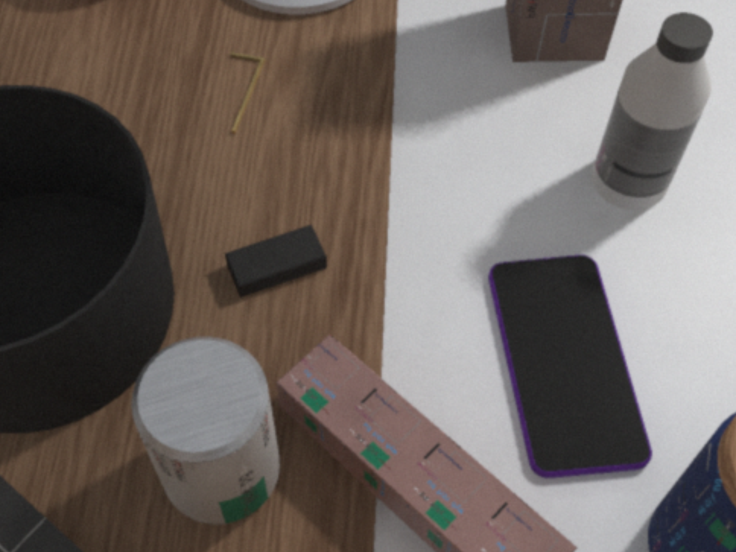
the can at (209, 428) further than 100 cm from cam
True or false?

false

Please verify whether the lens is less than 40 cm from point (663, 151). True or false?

false

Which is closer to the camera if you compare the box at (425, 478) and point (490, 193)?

the box at (425, 478)

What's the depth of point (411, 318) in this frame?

approx. 68.9 cm

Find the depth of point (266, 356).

approx. 66.9 cm

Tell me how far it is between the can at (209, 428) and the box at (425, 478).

approx. 13.8 cm

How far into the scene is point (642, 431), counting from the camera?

approx. 64.1 cm

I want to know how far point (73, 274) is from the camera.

approx. 69.6 cm

